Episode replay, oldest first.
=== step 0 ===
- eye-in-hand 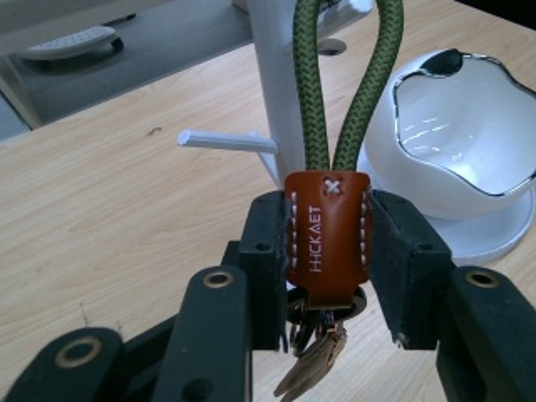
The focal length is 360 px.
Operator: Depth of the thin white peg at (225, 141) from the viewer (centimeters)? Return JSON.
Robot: {"result_cm": 15.8}
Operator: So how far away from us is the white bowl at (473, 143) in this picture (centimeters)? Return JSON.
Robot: {"result_cm": 31.3}
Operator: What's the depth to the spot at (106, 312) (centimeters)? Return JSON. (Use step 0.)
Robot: {"result_cm": 28.9}
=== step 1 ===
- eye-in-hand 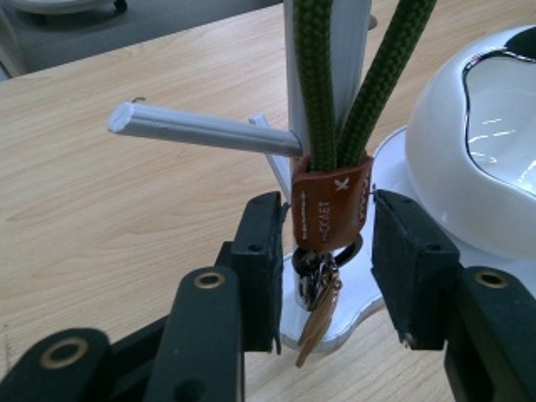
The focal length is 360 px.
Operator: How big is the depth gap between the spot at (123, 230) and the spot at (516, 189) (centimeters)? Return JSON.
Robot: {"result_cm": 10.2}
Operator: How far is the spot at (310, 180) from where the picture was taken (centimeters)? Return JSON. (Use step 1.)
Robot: {"result_cm": 8.7}
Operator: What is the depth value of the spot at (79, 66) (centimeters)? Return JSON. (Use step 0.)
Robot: {"result_cm": 179.4}
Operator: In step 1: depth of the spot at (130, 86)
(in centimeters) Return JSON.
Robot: {"result_cm": 35.9}
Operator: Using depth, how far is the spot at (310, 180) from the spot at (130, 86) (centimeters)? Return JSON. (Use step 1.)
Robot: {"result_cm": 32.5}
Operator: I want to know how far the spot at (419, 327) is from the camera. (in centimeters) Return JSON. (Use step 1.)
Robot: {"result_cm": 7.7}
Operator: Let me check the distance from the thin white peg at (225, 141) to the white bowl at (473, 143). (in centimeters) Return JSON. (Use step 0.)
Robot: {"result_cm": 25.6}
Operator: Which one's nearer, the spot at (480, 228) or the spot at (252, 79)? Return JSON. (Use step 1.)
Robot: {"result": "spot at (480, 228)"}
